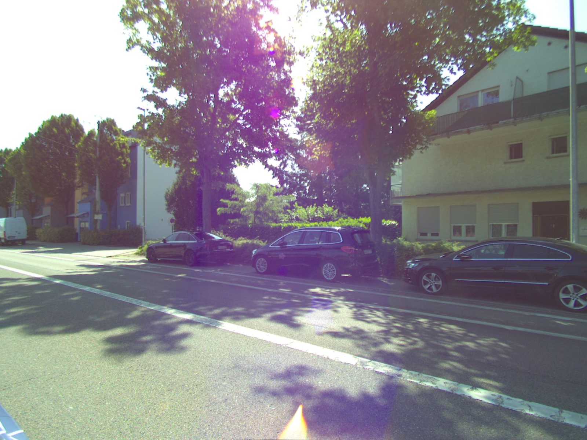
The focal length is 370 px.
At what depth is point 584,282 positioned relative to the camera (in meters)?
7.28

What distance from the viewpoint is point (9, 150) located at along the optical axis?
52.3m

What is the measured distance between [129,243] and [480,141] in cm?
2873

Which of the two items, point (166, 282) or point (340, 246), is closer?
point (166, 282)

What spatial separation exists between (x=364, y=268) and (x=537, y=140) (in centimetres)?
1124

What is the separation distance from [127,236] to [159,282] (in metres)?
25.4

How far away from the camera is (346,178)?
32600 mm

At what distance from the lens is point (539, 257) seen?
7.79 m

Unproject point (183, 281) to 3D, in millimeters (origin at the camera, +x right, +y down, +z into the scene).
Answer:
(-3141, 1710, 10281)

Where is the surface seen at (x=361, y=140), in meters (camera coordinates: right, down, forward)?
(2.46, -2.81, 13.40)

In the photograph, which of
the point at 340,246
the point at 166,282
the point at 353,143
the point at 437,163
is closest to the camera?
the point at 166,282

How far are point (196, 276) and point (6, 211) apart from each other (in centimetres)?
5637

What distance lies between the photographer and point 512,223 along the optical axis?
1714cm

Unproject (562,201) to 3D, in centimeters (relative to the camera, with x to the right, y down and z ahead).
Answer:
(1115, -75, 1577)

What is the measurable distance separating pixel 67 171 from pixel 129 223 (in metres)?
9.05

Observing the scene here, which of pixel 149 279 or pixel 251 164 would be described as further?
pixel 251 164

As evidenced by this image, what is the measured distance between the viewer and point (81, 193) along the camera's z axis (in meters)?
42.2

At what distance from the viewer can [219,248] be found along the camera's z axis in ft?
49.6

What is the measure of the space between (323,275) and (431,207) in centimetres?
1116

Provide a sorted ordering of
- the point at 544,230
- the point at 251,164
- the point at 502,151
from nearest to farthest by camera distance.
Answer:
the point at 544,230 → the point at 502,151 → the point at 251,164

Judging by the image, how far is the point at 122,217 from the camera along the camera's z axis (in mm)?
35554

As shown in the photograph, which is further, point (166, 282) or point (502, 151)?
point (502, 151)

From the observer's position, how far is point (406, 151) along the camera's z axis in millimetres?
12002
